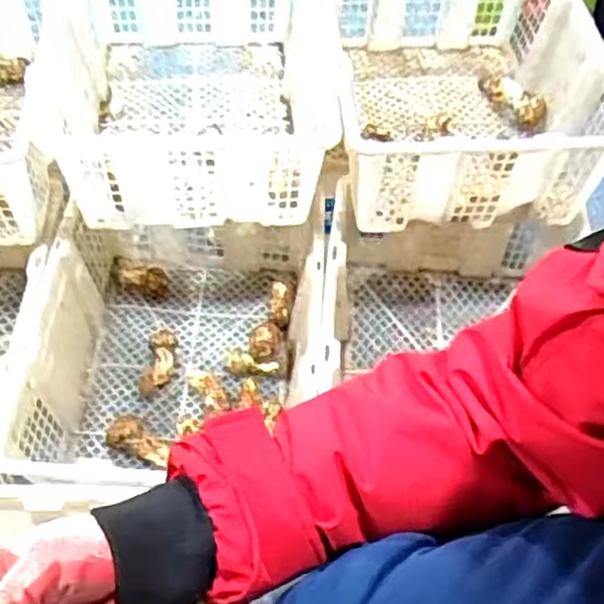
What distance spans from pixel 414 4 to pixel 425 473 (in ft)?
3.128

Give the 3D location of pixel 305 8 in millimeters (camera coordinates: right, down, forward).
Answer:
(5, -442, 1116)

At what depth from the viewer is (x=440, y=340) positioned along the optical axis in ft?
3.430

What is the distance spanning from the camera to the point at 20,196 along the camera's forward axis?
87.0 centimetres

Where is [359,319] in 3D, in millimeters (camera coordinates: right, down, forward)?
(86, 31, 1050)

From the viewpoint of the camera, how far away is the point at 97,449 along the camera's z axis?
0.901 m

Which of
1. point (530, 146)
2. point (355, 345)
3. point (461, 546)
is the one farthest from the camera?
point (355, 345)

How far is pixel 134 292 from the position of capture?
104.3cm

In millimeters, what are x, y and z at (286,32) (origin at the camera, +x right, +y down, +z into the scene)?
(-25, -424, 1162)

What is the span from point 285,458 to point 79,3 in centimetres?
88.2

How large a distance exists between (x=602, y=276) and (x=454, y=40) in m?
0.975

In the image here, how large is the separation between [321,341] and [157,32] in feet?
1.972

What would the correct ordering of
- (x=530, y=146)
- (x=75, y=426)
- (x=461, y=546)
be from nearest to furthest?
(x=461, y=546) → (x=530, y=146) → (x=75, y=426)

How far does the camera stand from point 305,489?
1.251 ft

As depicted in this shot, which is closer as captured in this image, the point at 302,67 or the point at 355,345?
the point at 355,345

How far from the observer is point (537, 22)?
112.5cm

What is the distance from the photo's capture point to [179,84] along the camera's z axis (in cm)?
109.8

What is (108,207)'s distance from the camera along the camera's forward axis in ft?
2.913

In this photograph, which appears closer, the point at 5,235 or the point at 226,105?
the point at 5,235

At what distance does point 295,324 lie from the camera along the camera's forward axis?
100.1 centimetres

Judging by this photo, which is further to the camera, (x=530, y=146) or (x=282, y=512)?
(x=530, y=146)

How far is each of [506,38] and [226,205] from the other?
60.4 centimetres

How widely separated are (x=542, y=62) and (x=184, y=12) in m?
0.545
